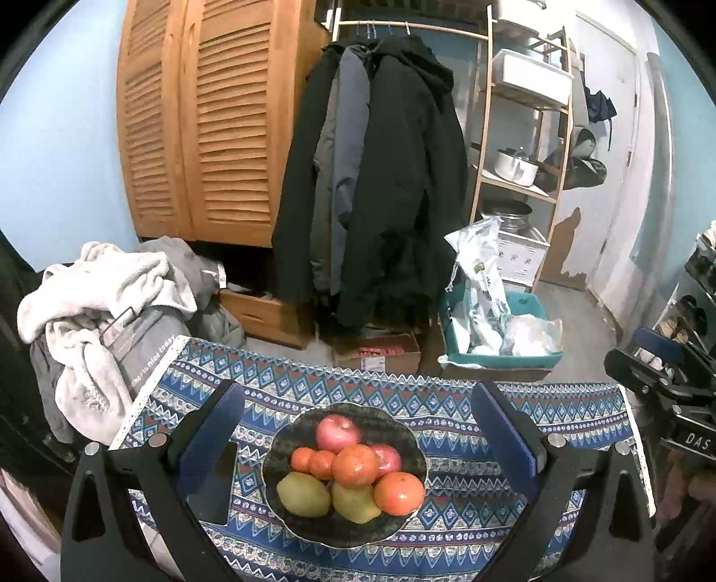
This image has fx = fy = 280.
Which has the lower depth value, the dark scalloped bowl at x=287, y=441 or the spot at pixel x=491, y=130?
Between the dark scalloped bowl at x=287, y=441 and the spot at pixel x=491, y=130, the one that comes first in depth is the dark scalloped bowl at x=287, y=441.
Which has the lower depth value, the cardboard box at x=381, y=354 or the spot at pixel x=488, y=489?
Between the cardboard box at x=381, y=354 and the spot at pixel x=488, y=489, the one that comes first in depth is the spot at pixel x=488, y=489.
Which has the lower depth value, the spot at pixel x=355, y=348 or the blue patterned tablecloth at x=448, y=403?
Between the spot at pixel x=355, y=348 and the blue patterned tablecloth at x=448, y=403, the one that comes first in depth is the blue patterned tablecloth at x=448, y=403.
Which has the lower depth value, the wooden louvred wardrobe at x=210, y=120 or the spot at pixel x=523, y=186?
Between the wooden louvred wardrobe at x=210, y=120 and the spot at pixel x=523, y=186, the one that comes first in depth is the wooden louvred wardrobe at x=210, y=120.
Which has the lower depth value, the shelf at x=524, y=134 or the spot at pixel x=246, y=464?
Between the shelf at x=524, y=134 and the spot at pixel x=246, y=464, the one that comes first in depth is the spot at pixel x=246, y=464.
Which has the lower depth value, the spot at pixel x=448, y=303 or the spot at pixel x=456, y=174?
Between the spot at pixel x=448, y=303 and the spot at pixel x=456, y=174, the one that comes first in depth is the spot at pixel x=456, y=174.
